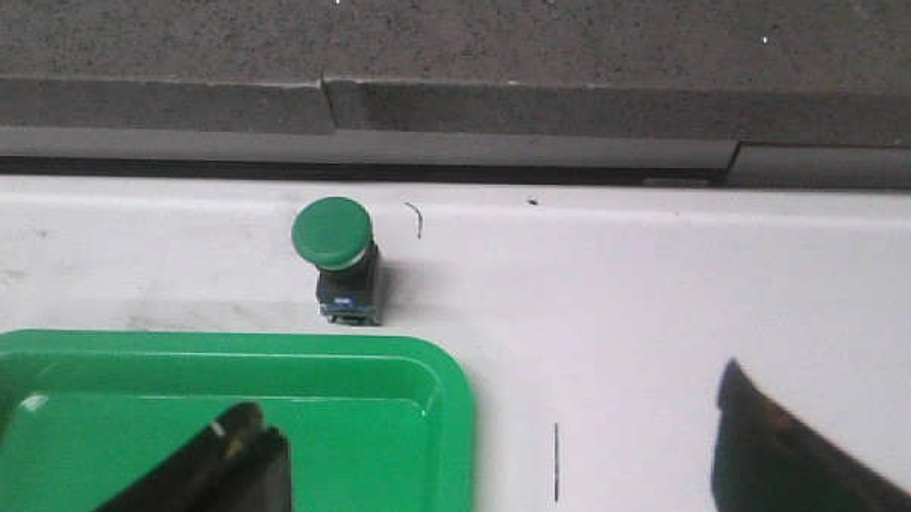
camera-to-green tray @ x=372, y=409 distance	382 millimetres.
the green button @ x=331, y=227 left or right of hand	Left.
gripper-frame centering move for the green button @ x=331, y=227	Left 75 millimetres / down 44 millimetres.
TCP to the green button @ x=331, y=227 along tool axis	236 millimetres.
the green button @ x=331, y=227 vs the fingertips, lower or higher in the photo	Higher.
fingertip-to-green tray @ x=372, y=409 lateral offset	Left 60 millimetres.
